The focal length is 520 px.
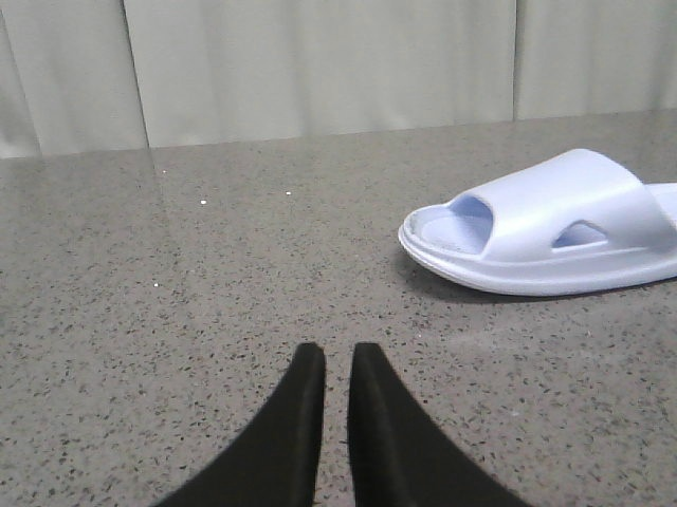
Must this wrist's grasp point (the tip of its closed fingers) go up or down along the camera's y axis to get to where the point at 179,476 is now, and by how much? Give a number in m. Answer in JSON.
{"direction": "down", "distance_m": 0.057}

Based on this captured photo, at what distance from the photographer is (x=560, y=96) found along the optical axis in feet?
2.113

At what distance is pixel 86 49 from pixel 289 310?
0.432 m

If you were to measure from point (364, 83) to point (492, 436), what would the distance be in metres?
0.493

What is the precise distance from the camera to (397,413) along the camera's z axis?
3.30 inches

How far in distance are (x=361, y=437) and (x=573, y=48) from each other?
2.124 feet

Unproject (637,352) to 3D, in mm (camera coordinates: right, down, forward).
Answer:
(137, 55, 242)

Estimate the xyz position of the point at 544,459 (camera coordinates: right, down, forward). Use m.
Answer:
(0.075, 0.083, 0.192)

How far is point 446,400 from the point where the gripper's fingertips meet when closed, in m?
0.120

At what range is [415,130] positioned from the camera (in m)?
0.627

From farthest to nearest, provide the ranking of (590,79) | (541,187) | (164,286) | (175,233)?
1. (590,79)
2. (175,233)
3. (164,286)
4. (541,187)

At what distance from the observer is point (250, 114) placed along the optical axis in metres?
0.612

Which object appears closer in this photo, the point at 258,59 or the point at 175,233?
the point at 175,233

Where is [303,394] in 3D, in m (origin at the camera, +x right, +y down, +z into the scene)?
(-0.006, 0.027, 0.088)

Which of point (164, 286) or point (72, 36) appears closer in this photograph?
point (164, 286)

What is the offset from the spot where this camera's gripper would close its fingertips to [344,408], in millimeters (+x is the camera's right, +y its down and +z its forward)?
(3, 41, 104)

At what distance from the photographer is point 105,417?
0.223 m

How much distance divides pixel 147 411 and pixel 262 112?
0.446 m

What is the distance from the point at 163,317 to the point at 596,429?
0.217 meters

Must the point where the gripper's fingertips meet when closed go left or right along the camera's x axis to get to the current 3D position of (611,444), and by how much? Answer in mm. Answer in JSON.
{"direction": "right", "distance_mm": 102}

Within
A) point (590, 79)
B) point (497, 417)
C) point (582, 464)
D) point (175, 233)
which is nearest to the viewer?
point (582, 464)

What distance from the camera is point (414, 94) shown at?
2.063ft

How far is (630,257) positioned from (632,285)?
0.020 metres

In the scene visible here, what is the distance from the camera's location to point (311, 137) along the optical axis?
625mm

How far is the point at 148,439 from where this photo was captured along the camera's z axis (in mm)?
210

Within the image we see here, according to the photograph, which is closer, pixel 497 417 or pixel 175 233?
pixel 497 417

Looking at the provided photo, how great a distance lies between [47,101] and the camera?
0.577 m
